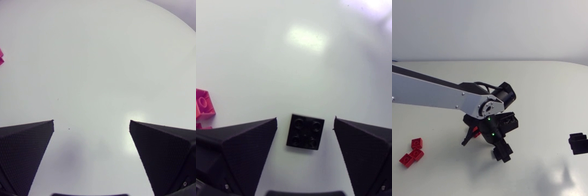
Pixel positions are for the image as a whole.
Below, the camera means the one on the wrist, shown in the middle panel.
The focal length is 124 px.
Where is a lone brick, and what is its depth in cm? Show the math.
Location: (305, 131)
Edge pixels: (289, 129), (321, 135)
Span in pixels = √((321 - 289)² + (135 - 129)²) = 33 px
Actual span ≈ 3.0 cm
Depth = focal length · actual span / span in pixels = 124 · 3.0 / 33 = 11.3 cm
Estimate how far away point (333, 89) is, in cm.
13.7
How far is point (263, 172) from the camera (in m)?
0.115
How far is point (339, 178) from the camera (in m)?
0.123
